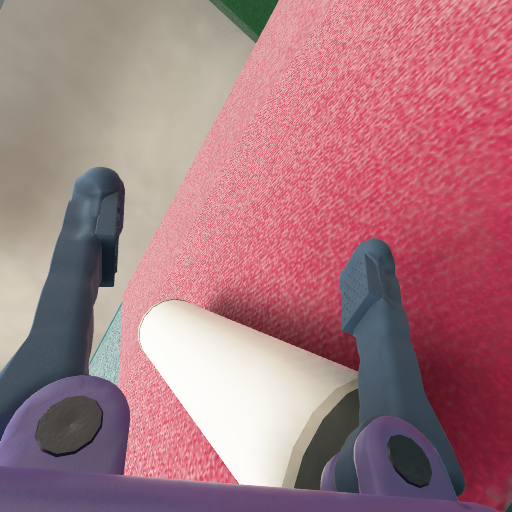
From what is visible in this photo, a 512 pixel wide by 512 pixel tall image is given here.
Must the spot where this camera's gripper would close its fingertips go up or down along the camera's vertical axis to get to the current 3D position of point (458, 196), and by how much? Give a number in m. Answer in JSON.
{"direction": "up", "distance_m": 0.022}

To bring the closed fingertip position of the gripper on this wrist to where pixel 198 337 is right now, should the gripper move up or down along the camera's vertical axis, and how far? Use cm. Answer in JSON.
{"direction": "down", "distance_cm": 6.6}

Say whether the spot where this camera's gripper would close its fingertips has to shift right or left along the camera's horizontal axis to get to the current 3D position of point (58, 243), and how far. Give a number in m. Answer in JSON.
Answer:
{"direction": "left", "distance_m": 0.049}

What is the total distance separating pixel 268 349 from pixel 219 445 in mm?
49

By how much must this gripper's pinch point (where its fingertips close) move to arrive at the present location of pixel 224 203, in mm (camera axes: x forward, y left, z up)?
(348, 45, 73)

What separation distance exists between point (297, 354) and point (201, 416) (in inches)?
2.50

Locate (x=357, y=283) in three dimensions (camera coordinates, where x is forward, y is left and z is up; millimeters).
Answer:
(120, -40, -11)

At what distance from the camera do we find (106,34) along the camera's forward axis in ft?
5.784

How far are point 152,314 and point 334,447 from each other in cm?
24.7

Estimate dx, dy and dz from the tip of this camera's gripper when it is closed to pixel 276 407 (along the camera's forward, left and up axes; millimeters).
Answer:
(-18, -13, -69)

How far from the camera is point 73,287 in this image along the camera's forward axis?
73 mm

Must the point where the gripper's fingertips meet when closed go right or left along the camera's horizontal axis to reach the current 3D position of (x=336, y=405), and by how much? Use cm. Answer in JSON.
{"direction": "right", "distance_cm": 3.3}

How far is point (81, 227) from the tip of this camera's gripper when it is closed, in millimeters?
64

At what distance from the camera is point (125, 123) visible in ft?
6.348

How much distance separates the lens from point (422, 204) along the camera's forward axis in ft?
0.601

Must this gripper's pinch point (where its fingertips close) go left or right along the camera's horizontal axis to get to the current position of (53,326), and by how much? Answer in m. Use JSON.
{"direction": "left", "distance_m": 0.038}

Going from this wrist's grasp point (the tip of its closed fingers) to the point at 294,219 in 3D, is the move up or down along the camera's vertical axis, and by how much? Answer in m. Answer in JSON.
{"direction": "up", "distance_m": 0.025}

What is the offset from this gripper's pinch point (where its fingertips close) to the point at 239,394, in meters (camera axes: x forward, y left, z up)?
(0.002, 0.002, -0.073)

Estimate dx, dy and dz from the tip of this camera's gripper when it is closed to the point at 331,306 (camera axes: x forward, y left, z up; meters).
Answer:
(0.074, -0.057, -0.045)

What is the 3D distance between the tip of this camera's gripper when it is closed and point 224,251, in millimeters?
270
